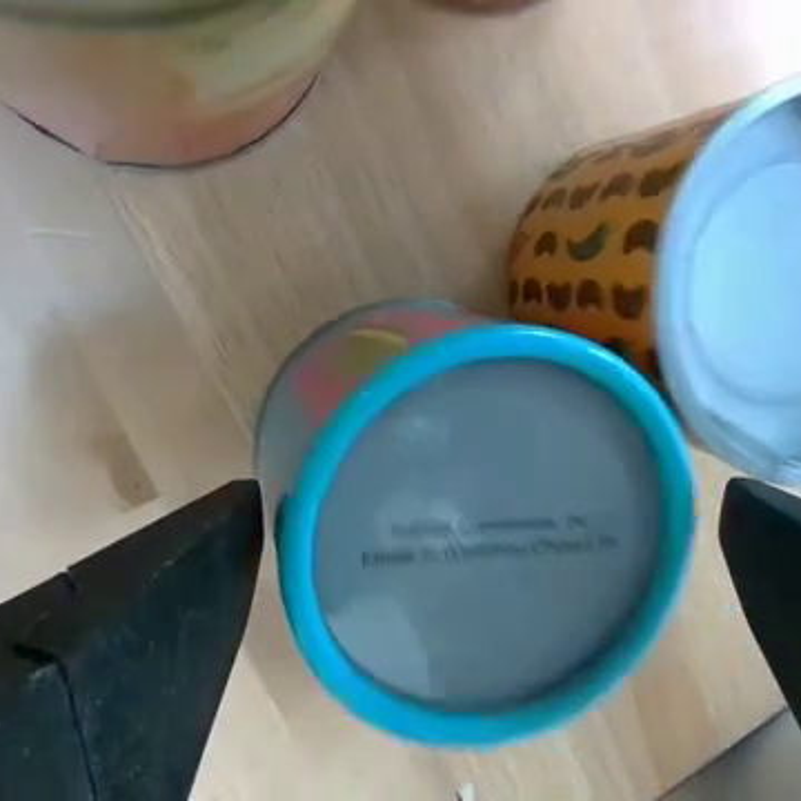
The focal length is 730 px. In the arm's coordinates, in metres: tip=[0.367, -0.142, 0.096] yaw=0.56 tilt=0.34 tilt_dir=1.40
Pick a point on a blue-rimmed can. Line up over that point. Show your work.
Blue-rimmed can: pixel (479, 523)
Going straight down, the gripper lands at: (505, 526)
Offset right in the picture ≈ -0.004 m
Offset up in the picture ≈ 0.001 m
Picture right, in the arm's axes = (cos(yaw), sin(yaw)) = (cos(0.56), sin(0.56)) = (0.847, 0.531)
Picture up, in the arm's axes = (-sin(yaw), cos(yaw)) = (-0.531, 0.847)
Move = offset right × picture right + offset up × picture up = -0.004 × (0.847, 0.531) + 0.001 × (-0.531, 0.847) = (-0.004, -0.001) m
New position = tip + move = (0.367, -0.142) + (-0.004, -0.001) = (0.363, -0.143) m
Distance to move = √((-0.004)² + (-0.001)²) = 0.004 m
Lined up before the move (within 0.02 m)? 0.004 < 0.02, so yes
